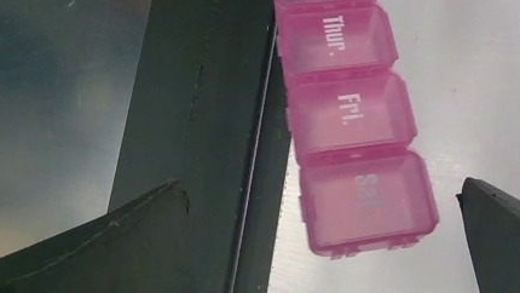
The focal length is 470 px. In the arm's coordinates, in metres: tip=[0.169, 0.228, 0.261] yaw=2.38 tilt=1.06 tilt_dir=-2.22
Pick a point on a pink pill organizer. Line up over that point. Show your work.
Pink pill organizer: at (365, 200)
Going straight down, the gripper lands at: (323, 192)
Error right in the image ~ 0.015 m
Error up in the image ~ -0.002 m
Image right, in the arm's axes = (cos(yaw), sin(yaw)) = (cos(2.38), sin(2.38)) = (-0.724, 0.690)
Image up, in the arm's axes = (-sin(yaw), cos(yaw)) = (-0.690, -0.724)
Move = error right * image right + error up * image up = 0.015 * (-0.724, 0.690) + (-0.002) * (-0.690, -0.724) = (-0.009, 0.012) m
Goal = tip + move = (0.169, 0.228) + (-0.009, 0.012) = (0.160, 0.240) m
Distance to move = sqrt((-0.009)**2 + 0.012**2) = 0.015 m
Already lined up (within 0.02 m)? 0.015 < 0.02, so yes
